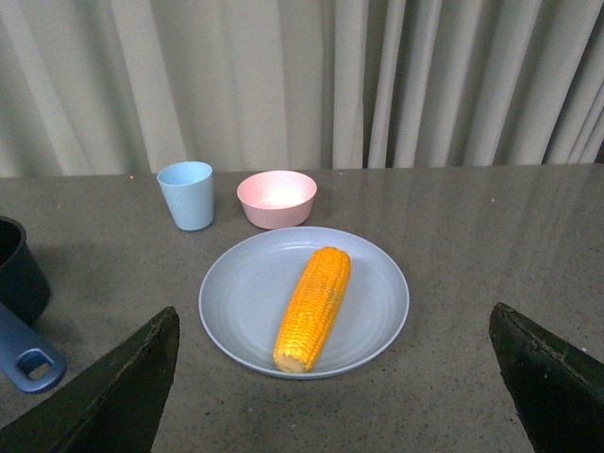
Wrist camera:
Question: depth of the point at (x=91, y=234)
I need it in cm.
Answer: 54.5

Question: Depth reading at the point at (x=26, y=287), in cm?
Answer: 39.5

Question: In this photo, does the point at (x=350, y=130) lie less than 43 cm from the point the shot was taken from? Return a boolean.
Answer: false

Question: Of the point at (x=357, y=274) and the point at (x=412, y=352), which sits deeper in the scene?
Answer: point at (x=357, y=274)

